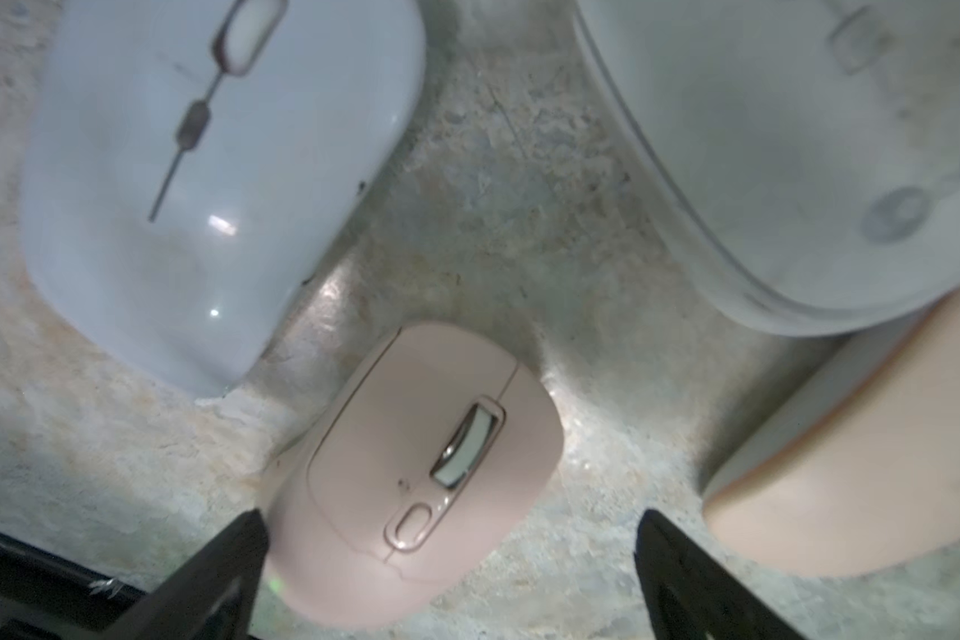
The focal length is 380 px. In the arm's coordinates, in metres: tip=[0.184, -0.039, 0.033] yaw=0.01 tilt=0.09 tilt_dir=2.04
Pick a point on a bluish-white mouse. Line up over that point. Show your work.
Bluish-white mouse: at (221, 159)
Going straight down, the gripper lands at: (449, 523)
Error right in the picture ≈ -0.041 m
Error up in the picture ≈ 0.080 m
Picture right, in the arm's axes = (cos(yaw), sin(yaw)) = (cos(0.01), sin(0.01)) = (1.000, 0.010)
Picture up, in the arm's axes = (-sin(yaw), cos(yaw)) = (-0.010, 1.000)
Move = error right × picture right + error up × picture up = -0.041 × (1.000, 0.010) + 0.080 × (-0.010, 1.000) = (-0.042, 0.080) m
Goal = tip + move = (0.184, -0.039) + (-0.042, 0.080) = (0.142, 0.041) m
Length of the move = √((-0.042)² + 0.080²) = 0.090 m
Lined up already (within 0.02 m)? 0.090 ≥ 0.02, so no
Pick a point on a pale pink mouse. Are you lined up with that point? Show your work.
Pale pink mouse: at (413, 479)
Going straight down, the gripper lands at: (449, 523)
Error right in the picture ≈ -0.009 m
Error up in the picture ≈ 0.014 m
Picture right, in the arm's axes = (cos(yaw), sin(yaw)) = (cos(0.01), sin(0.01)) = (1.000, 0.010)
Picture up, in the arm's axes = (-sin(yaw), cos(yaw)) = (-0.010, 1.000)
Move = error right × picture right + error up × picture up = -0.009 × (1.000, 0.010) + 0.014 × (-0.010, 1.000) = (-0.009, 0.014) m
Goal = tip + move = (0.184, -0.039) + (-0.009, 0.014) = (0.175, -0.025) m
Length of the move = √((-0.009)² + 0.014²) = 0.017 m
Lined up (within 0.02 m)? 0.017 < 0.02, so yes
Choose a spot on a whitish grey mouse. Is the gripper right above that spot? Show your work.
Whitish grey mouse: at (791, 141)
Going straight down, the gripper lands at: (449, 523)
Error right in the picture ≈ 0.056 m
Error up in the picture ≈ 0.083 m
Picture right, in the arm's axes = (cos(yaw), sin(yaw)) = (cos(0.01), sin(0.01)) = (1.000, 0.010)
Picture up, in the arm's axes = (-sin(yaw), cos(yaw)) = (-0.010, 1.000)
Move = error right × picture right + error up × picture up = 0.056 × (1.000, 0.010) + 0.083 × (-0.010, 1.000) = (0.055, 0.084) m
Goal = tip + move = (0.184, -0.039) + (0.055, 0.084) = (0.239, 0.045) m
Length of the move = √(0.055² + 0.084²) = 0.100 m
Lined up (within 0.02 m)? 0.100 ≥ 0.02, so no
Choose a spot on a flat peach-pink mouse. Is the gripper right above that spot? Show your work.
Flat peach-pink mouse: at (850, 462)
Going straight down, the gripper lands at: (449, 523)
Error right in the picture ≈ 0.100 m
Error up in the picture ≈ 0.014 m
Picture right, in the arm's axes = (cos(yaw), sin(yaw)) = (cos(0.01), sin(0.01)) = (1.000, 0.010)
Picture up, in the arm's axes = (-sin(yaw), cos(yaw)) = (-0.010, 1.000)
Move = error right × picture right + error up × picture up = 0.100 × (1.000, 0.010) + 0.014 × (-0.010, 1.000) = (0.100, 0.015) m
Goal = tip + move = (0.184, -0.039) + (0.100, 0.015) = (0.284, -0.024) m
Length of the move = √(0.100² + 0.015²) = 0.101 m
Lined up (within 0.02 m)? 0.101 ≥ 0.02, so no
